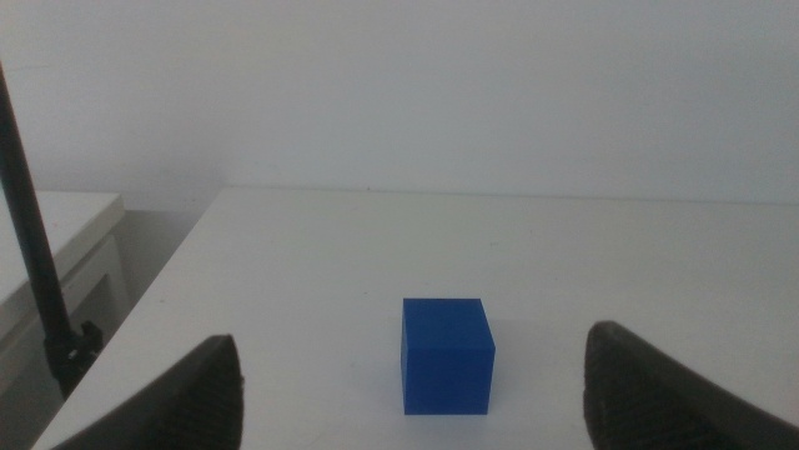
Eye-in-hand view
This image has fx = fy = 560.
Planning a pinch grasp: is the blue cube at 446,354 narrower than the 3.8 cm finger gap? (yes/no)
No.

Estimate the camera's range to the blue cube at 446,354. In cm, please. Roughly is fine. Digits only.
32

